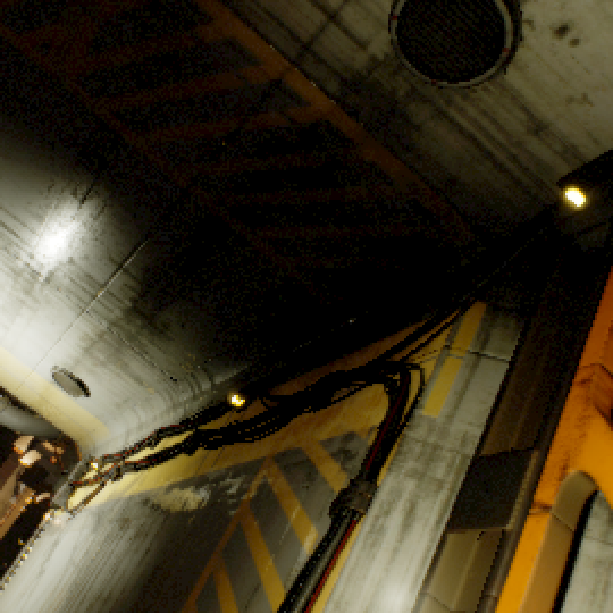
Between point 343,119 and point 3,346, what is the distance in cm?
971

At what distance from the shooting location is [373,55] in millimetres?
5386

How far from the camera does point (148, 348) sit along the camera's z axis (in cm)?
1045

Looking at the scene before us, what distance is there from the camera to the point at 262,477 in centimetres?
660

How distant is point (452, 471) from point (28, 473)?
17.2 metres

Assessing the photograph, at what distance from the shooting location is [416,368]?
5.67 metres

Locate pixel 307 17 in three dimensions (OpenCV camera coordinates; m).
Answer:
(-0.03, -2.06, 5.36)

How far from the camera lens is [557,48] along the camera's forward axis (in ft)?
16.0

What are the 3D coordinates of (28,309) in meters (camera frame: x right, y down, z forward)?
(-4.59, 0.06, 11.36)

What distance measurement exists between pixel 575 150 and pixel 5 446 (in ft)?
61.5

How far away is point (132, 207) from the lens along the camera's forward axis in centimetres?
798

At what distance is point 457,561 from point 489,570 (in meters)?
0.17

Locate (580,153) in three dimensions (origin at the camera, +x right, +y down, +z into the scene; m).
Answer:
(1.79, -1.02, 5.34)

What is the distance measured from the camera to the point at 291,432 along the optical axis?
6803mm

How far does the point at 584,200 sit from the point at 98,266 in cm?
618

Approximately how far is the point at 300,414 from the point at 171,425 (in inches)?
166

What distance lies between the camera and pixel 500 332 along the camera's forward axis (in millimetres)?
5565

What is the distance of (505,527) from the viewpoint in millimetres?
3653
